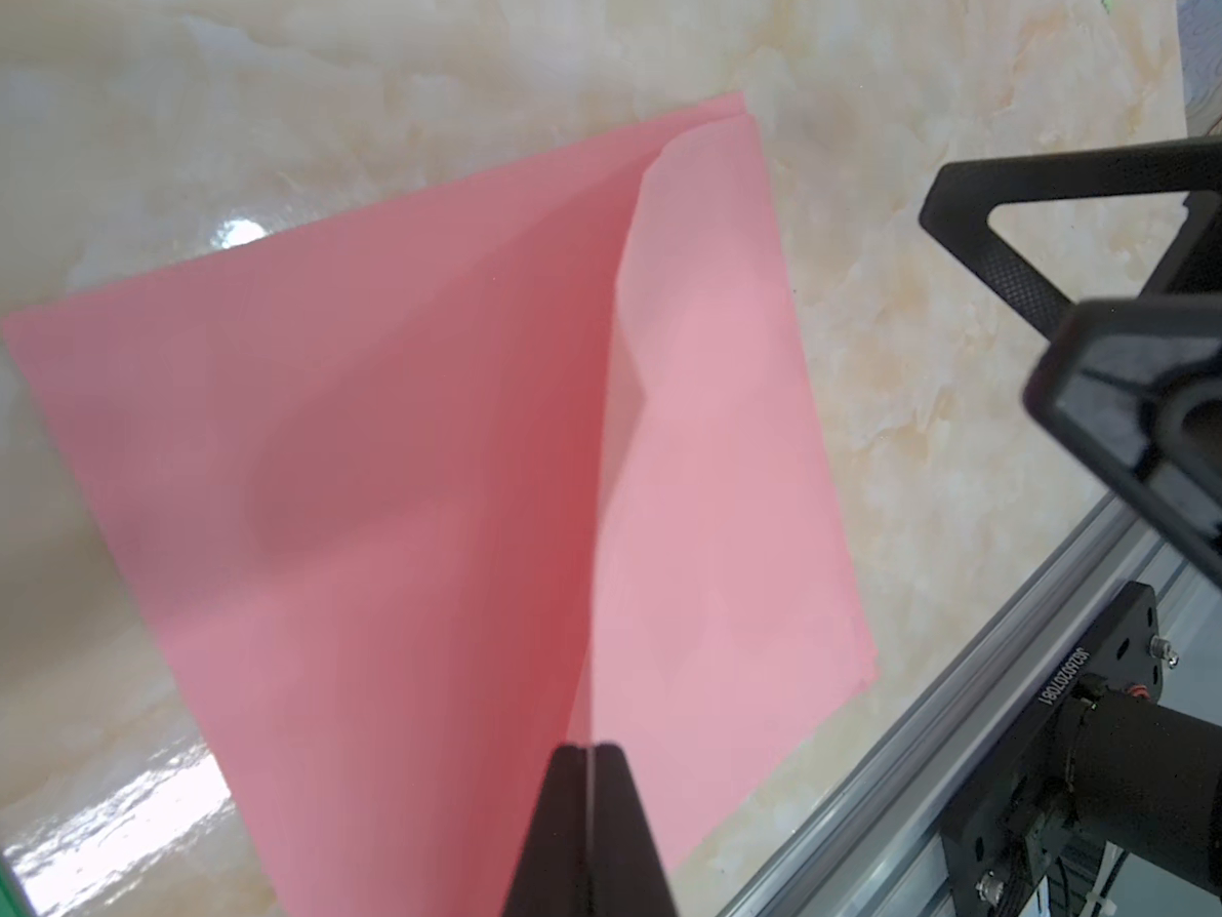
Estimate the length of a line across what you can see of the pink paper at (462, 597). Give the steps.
True size ≈ 19.4 cm
Edge pixels: (178, 684), (829, 485)
Size in pixels = sqrt((829 - 178)^2 + (684 - 485)^2) = 681 px
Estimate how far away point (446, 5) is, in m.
0.16
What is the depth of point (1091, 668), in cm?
34.1
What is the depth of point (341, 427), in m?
0.15
